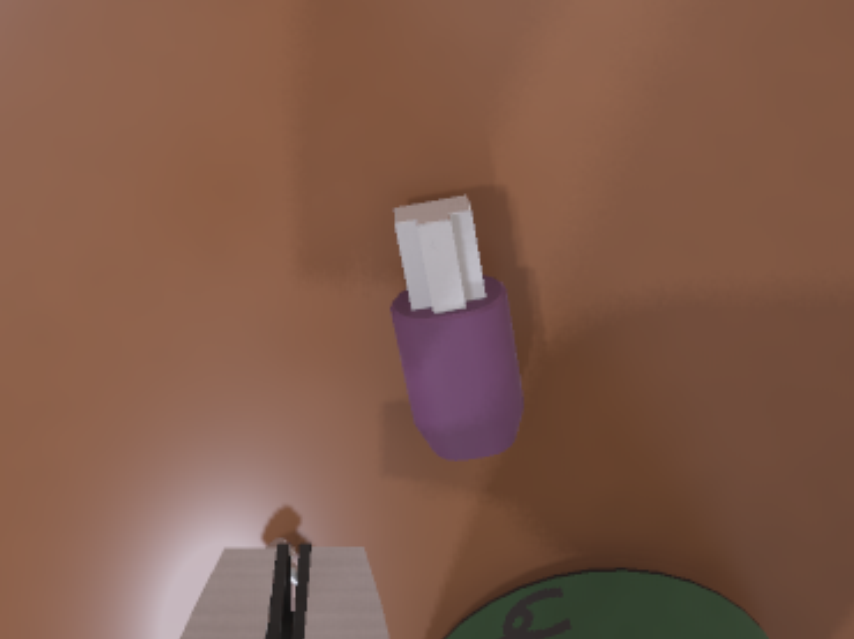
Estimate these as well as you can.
### Give me the in-plane correction for aiming the gripper at the plug.
a) right by 2.4 centimetres, then down by 2.8 centimetres
b) left by 2.4 centimetres, then up by 2.8 centimetres
c) left by 2.4 centimetres, then down by 2.8 centimetres
d) right by 2.4 centimetres, then up by 2.8 centimetres
d

### Can you tell me the distance from the gripper's fingers to point [294, 485]?
a) 5.6 centimetres
b) 3.6 centimetres
b

### Is the plug still farther away than 3.7 centimetres along the line the tool tip is pointing?
a) Yes
b) No
b

